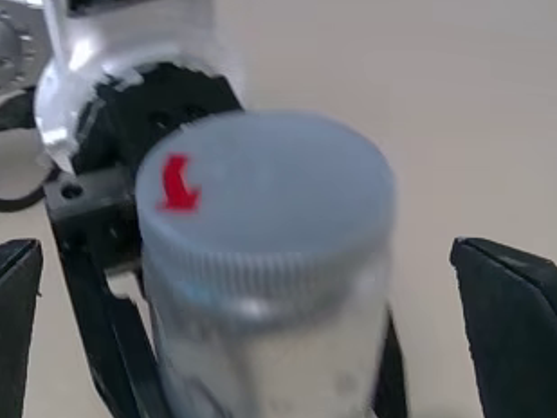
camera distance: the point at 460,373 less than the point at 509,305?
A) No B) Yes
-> A
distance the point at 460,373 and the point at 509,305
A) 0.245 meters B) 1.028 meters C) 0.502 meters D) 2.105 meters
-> A
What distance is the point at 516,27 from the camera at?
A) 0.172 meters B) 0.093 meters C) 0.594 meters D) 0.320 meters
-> C
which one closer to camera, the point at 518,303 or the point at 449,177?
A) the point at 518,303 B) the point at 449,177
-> A
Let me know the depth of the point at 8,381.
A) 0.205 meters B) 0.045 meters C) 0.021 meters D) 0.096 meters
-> D
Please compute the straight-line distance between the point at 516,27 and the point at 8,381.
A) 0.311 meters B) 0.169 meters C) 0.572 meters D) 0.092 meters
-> C
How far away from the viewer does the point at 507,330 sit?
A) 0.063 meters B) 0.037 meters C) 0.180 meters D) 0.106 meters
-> D
